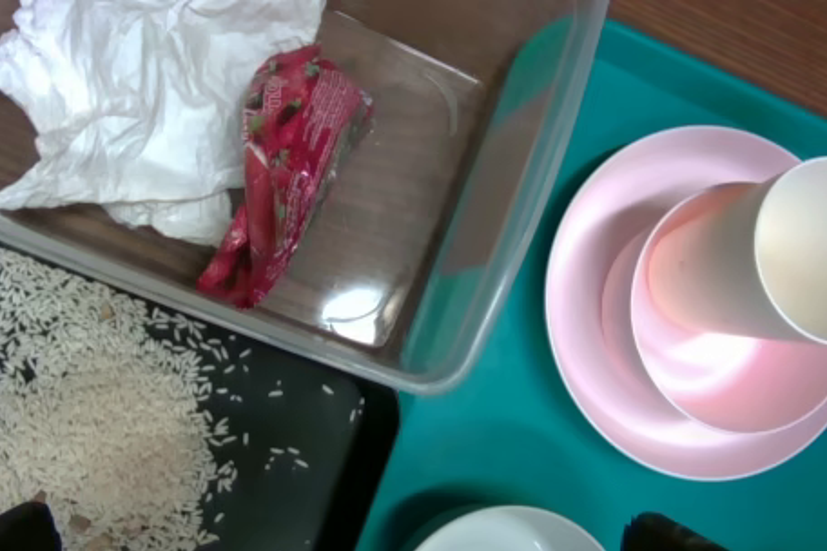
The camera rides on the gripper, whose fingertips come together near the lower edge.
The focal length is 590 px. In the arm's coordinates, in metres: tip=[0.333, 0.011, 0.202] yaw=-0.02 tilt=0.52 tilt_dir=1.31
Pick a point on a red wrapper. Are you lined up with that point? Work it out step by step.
Red wrapper: pixel (307, 107)
Spot straight below the gripper: (284, 411)
Offset right in the picture ≈ 0.006 m
Offset up in the picture ≈ 0.138 m
Picture right, in the arm's axes = (cos(yaw), sin(yaw)) = (cos(-0.02), sin(-0.02)) = (1.000, -0.020)
Picture up, in the arm's axes = (-sin(yaw), cos(yaw)) = (0.020, 1.000)
Move = offset right * picture right + offset up * picture up = 0.006 * (1.000, -0.020) + 0.138 * (0.020, 1.000) = (0.009, 0.138) m
New position = tip + move = (0.333, 0.011) + (0.009, 0.138) = (0.342, 0.149) m
Length of the move = sqrt(0.009^2 + 0.138^2) = 0.138 m
Lined up (within 0.02 m)? 0.138 >= 0.02, so no
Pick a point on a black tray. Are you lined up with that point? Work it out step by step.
Black tray: pixel (294, 513)
Spot straight below the gripper: (284, 411)
Offset right in the picture ≈ 0.006 m
Offset up in the picture ≈ -0.052 m
Picture right, in the arm's axes = (cos(yaw), sin(yaw)) = (cos(-0.02), sin(-0.02)) = (1.000, -0.020)
Picture up, in the arm's axes = (-sin(yaw), cos(yaw)) = (0.020, 1.000)
Move = offset right * picture right + offset up * picture up = 0.006 * (1.000, -0.020) + (-0.052) * (0.020, 1.000) = (0.005, -0.052) m
New position = tip + move = (0.333, 0.011) + (0.005, -0.052) = (0.338, -0.041) m
Length of the move = sqrt(0.005^2 + (-0.052)^2) = 0.052 m
Lined up (within 0.02 m)? 0.052 >= 0.02, so no
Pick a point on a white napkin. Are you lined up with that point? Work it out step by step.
White napkin: pixel (126, 71)
Spot straight below the gripper: (284, 411)
Offset right in the picture ≈ -0.074 m
Offset up in the picture ≈ 0.154 m
Picture right, in the arm's axes = (cos(yaw), sin(yaw)) = (cos(-0.02), sin(-0.02)) = (1.000, -0.020)
Picture up, in the arm's axes = (-sin(yaw), cos(yaw)) = (0.020, 1.000)
Move = offset right * picture right + offset up * picture up = -0.074 * (1.000, -0.020) + 0.154 * (0.020, 1.000) = (-0.071, 0.155) m
New position = tip + move = (0.333, 0.011) + (-0.071, 0.155) = (0.262, 0.166) m
Length of the move = sqrt((-0.071)^2 + 0.155^2) = 0.170 m
Lined up (within 0.02 m)? 0.170 >= 0.02, so no
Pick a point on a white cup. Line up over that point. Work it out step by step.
White cup: pixel (789, 265)
Spot straight below the gripper: (284, 411)
Offset right in the picture ≈ 0.223 m
Offset up in the picture ≈ 0.071 m
Picture right, in the arm's axes = (cos(yaw), sin(yaw)) = (cos(-0.02), sin(-0.02)) = (1.000, -0.020)
Picture up, in the arm's axes = (-sin(yaw), cos(yaw)) = (0.020, 1.000)
Move = offset right * picture right + offset up * picture up = 0.223 * (1.000, -0.020) + 0.071 * (0.020, 1.000) = (0.224, 0.067) m
New position = tip + move = (0.333, 0.011) + (0.224, 0.067) = (0.557, 0.078) m
Length of the move = sqrt(0.224^2 + 0.067^2) = 0.234 m
Lined up before the move (within 0.02 m)? 0.234 >= 0.02, so no
